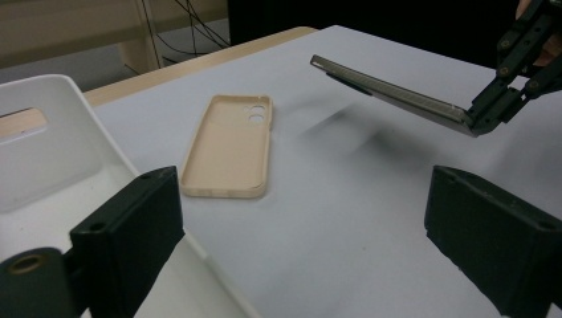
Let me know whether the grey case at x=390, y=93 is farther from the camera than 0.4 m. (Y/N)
N
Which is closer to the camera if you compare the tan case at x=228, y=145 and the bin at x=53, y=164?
the bin
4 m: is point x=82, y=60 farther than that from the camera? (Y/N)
N
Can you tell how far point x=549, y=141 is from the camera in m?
0.340 m
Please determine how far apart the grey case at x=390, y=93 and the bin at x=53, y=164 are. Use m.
0.304 m
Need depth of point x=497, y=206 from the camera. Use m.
0.069 m
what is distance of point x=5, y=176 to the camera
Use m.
0.234 m
